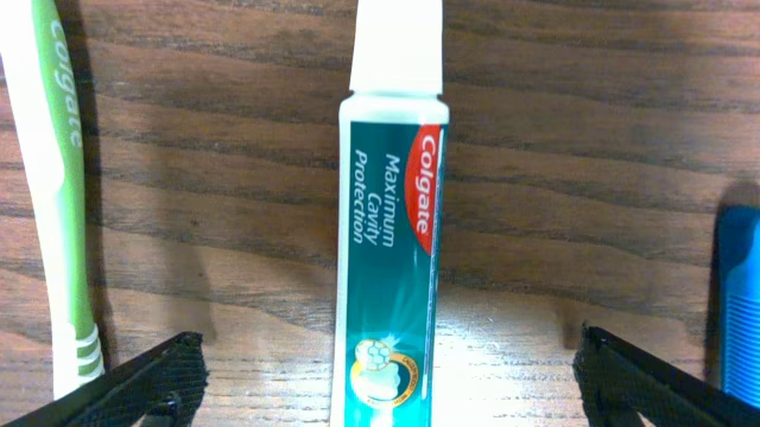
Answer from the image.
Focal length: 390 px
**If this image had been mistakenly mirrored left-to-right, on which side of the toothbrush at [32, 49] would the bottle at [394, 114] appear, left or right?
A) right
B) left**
B) left

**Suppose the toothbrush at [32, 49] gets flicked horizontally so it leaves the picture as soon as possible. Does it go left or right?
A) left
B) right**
A) left

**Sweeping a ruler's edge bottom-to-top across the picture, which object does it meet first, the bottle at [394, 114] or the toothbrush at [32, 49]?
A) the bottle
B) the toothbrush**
A) the bottle

